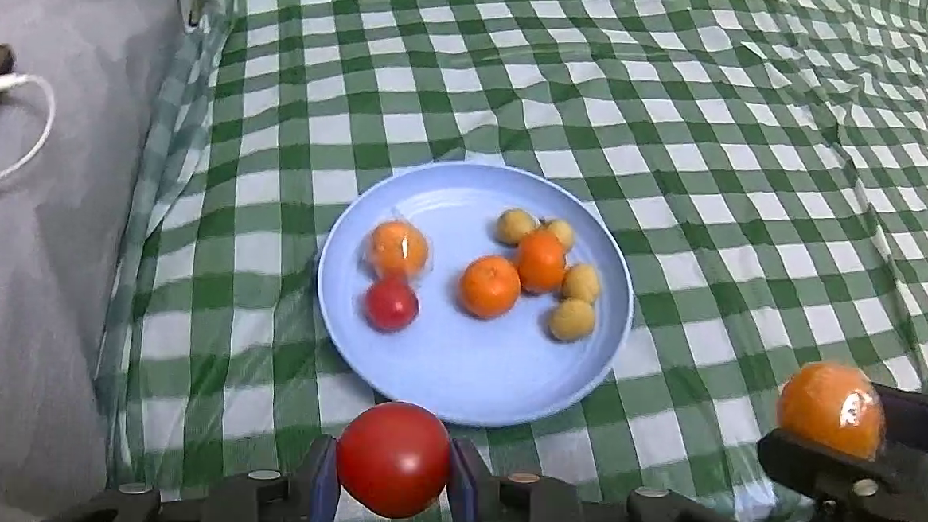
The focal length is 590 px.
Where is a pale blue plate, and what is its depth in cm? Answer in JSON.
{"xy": [467, 370], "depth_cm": 34.5}
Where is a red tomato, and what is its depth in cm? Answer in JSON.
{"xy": [392, 456], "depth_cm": 13.3}
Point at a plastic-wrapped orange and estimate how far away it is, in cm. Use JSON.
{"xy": [830, 406], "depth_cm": 14.1}
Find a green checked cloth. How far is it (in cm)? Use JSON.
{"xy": [715, 7], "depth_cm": 55.9}
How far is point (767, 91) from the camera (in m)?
0.493
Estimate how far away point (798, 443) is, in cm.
14.4
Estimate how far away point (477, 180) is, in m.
0.408
